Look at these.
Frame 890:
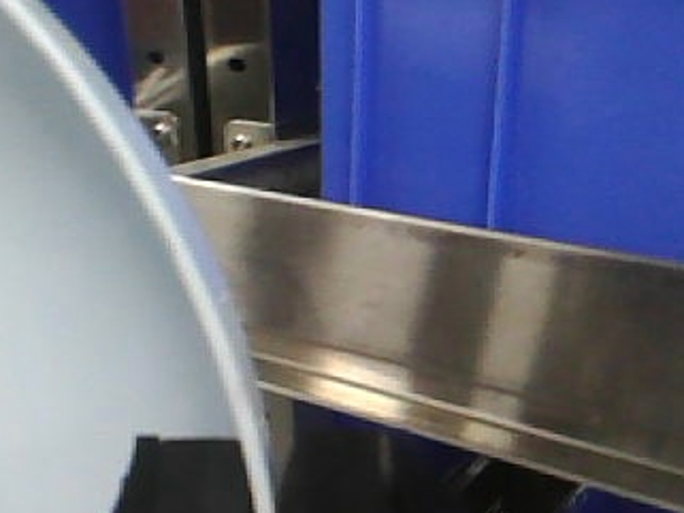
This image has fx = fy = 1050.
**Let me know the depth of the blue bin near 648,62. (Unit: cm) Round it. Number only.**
42

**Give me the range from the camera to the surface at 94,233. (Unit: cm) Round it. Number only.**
12

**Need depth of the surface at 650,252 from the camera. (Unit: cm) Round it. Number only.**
43

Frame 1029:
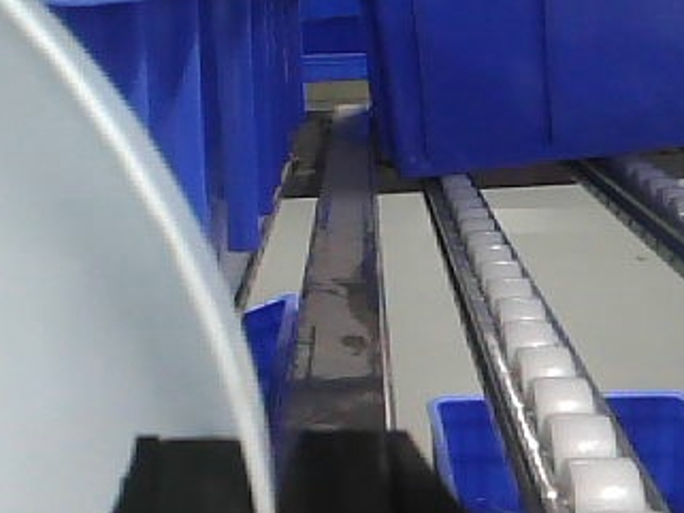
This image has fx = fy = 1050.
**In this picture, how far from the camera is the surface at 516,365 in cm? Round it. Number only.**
46

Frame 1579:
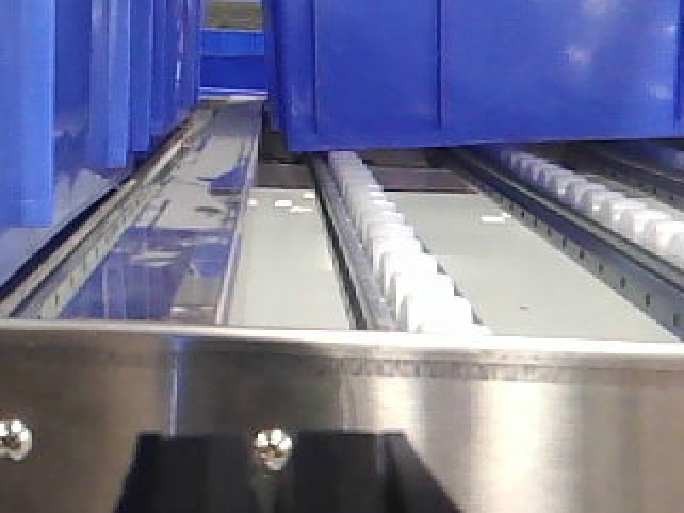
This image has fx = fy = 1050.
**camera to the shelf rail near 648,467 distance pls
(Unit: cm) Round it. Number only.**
24

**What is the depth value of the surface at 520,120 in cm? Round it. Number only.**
85

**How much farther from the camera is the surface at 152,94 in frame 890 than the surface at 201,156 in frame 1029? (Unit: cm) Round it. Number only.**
28

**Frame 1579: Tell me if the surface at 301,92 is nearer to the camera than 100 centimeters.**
yes

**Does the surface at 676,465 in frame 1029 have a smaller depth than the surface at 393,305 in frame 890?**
no

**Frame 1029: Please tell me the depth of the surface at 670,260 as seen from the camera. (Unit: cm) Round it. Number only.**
72

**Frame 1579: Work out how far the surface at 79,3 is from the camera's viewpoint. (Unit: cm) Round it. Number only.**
44

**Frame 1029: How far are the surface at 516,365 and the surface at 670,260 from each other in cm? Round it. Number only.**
29

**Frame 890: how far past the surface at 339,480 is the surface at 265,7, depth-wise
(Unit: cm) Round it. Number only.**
51

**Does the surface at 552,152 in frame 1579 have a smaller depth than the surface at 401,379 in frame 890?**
no

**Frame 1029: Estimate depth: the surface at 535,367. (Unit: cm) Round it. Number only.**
45

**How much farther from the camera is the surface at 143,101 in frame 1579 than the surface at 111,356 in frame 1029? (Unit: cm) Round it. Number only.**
48

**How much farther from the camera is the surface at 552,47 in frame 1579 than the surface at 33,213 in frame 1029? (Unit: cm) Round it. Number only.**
71

